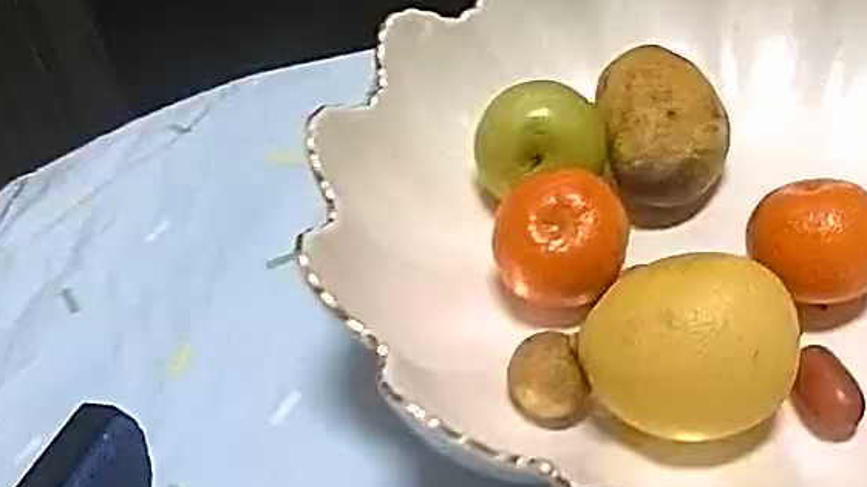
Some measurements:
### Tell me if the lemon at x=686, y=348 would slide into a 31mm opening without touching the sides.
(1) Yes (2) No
2

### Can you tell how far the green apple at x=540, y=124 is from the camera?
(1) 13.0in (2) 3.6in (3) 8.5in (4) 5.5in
1

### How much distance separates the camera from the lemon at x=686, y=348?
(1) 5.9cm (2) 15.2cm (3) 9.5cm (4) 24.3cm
4

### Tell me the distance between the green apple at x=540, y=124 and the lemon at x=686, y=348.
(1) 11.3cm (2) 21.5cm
1

